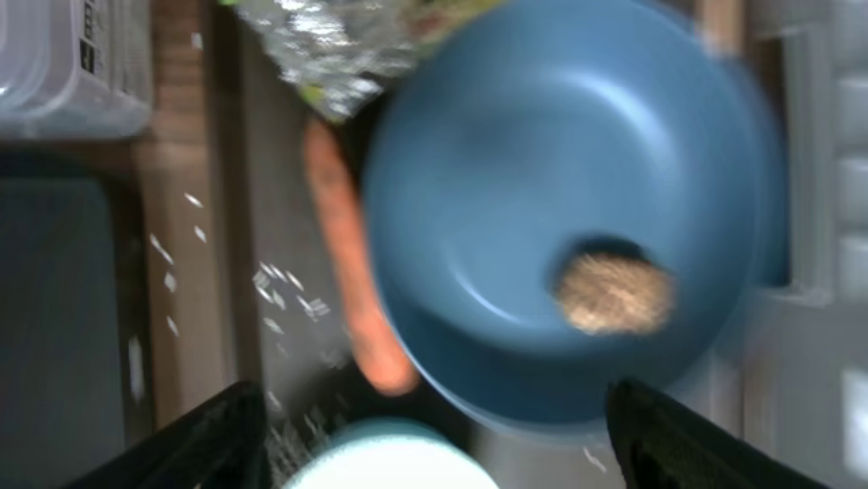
Fingertips: closer than 8 centimeters to the dish at (570, 204)?

No

